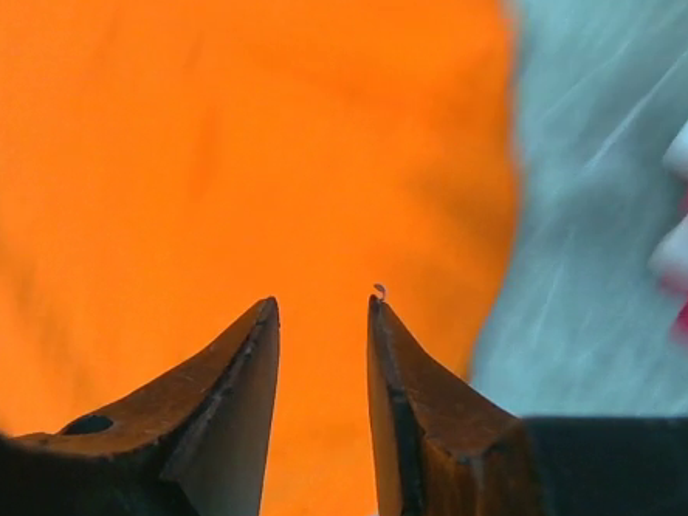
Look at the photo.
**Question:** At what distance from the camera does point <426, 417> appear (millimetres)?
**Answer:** 80 millimetres

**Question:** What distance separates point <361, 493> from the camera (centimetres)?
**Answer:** 28.3 centimetres

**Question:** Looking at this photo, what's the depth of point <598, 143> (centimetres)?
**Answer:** 21.9 centimetres

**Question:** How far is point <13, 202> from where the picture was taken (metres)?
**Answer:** 0.241 metres

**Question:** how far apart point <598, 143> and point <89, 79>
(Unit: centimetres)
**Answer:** 18.7 centimetres

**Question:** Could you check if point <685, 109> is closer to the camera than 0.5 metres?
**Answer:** yes

